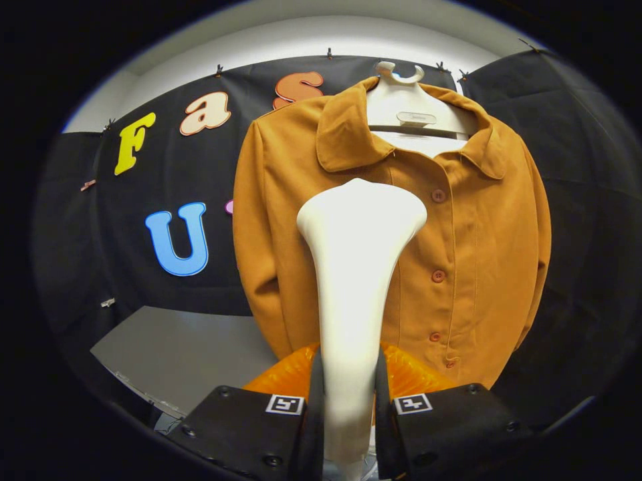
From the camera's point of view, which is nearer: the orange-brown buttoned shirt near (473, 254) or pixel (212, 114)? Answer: The orange-brown buttoned shirt near (473, 254)
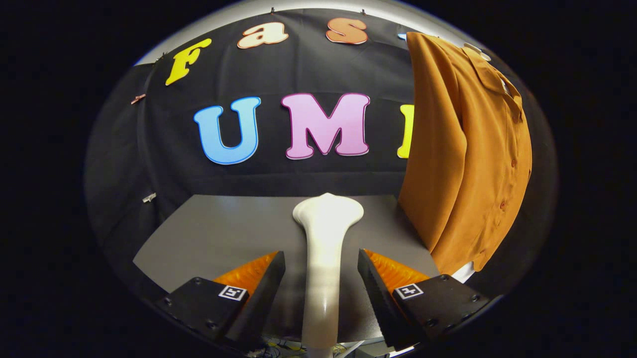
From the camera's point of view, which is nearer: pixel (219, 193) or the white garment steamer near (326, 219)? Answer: The white garment steamer near (326, 219)
